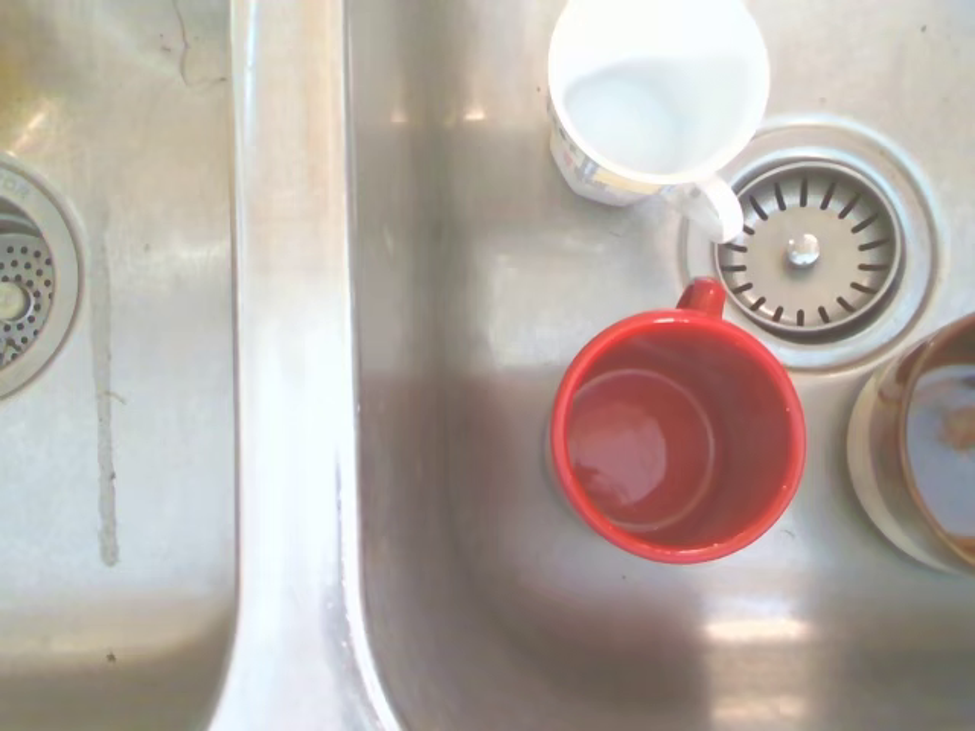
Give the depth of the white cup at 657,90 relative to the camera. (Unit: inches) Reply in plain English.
The range from the camera to the white cup at 657,90 is 16.2 inches.
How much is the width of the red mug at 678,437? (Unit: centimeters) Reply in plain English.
A grasp on the red mug at 678,437 requires a jaw opening of about 9.3 centimeters.
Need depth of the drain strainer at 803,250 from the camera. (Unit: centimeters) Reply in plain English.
Seen from the camera, the drain strainer at 803,250 lies at a depth of 43.3 centimeters.
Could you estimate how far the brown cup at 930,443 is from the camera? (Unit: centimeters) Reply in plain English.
The z-distance from the camera to the brown cup at 930,443 is 42.1 centimeters.
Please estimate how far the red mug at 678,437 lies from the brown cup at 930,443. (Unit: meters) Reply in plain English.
The distance from the red mug at 678,437 to the brown cup at 930,443 is 0.114 meters.
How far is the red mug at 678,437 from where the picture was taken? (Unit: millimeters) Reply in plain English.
From the viewpoint of this photo, the red mug at 678,437 is 422 millimeters away.
